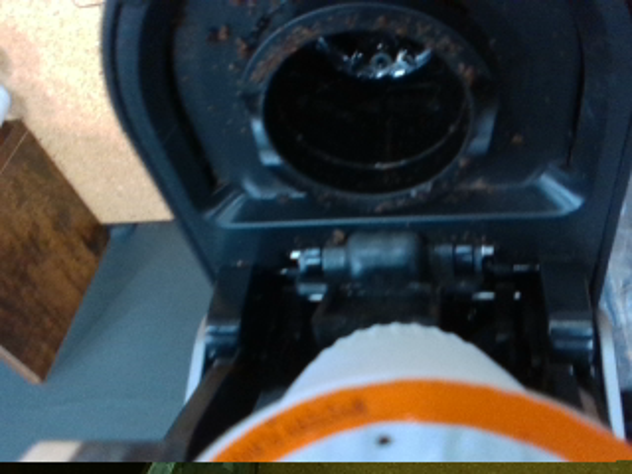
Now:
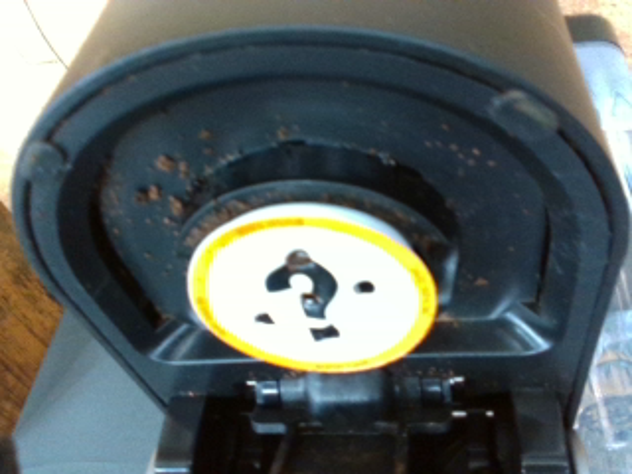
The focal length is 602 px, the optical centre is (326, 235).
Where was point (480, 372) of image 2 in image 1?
[511, 238]
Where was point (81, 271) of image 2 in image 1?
[154, 112]
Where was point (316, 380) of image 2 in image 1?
[360, 245]
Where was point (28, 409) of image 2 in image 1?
[63, 351]
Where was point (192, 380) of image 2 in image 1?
[242, 247]
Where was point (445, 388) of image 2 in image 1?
[476, 256]
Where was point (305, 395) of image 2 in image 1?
[345, 263]
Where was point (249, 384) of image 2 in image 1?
[293, 257]
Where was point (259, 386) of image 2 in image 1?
[303, 257]
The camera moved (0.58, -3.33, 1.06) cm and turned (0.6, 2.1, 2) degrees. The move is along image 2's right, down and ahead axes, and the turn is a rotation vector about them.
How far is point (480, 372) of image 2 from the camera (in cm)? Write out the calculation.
Match in image 1: (511, 238)
Lens distortion: small
With the camera's turn undone = (511, 238) rotated by (-0.6, -2.1, -2) degrees = (487, 238)
Parallax in y = 238 − 372 = -134 px
Pixels from centre = 238 − 235 = 3 px
Depth = (focal length × move down − pixels from centre × move ahead) ÷ parallax = (602 × (-3.33) − 3 × 1.06) ÷ (-134) = (-2004.66 − 3.18) ÷ (-134) = -2007.84 ÷ (-134) = 15.0 cm
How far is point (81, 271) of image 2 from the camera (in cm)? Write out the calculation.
Match in image 1: (154, 112)
Lens distortion: small
With the camera's turn undone = (154, 112) rotated by (-0.6, -2.1, -2) degrees = (126, 124)
Parallax in y = 124 − 271 = -147 px
Pixels from centre = 124 − 235 = -111 px
Depth = (focal length × move down − pixels from centre × move ahead) ÷ parallax = (602 × (-3.33) − (-111) × 1.06) ÷ (-147) = (-2004.66 − (-117.66)) ÷ (-147) = -1887 ÷ (-147) = 12.8 cm
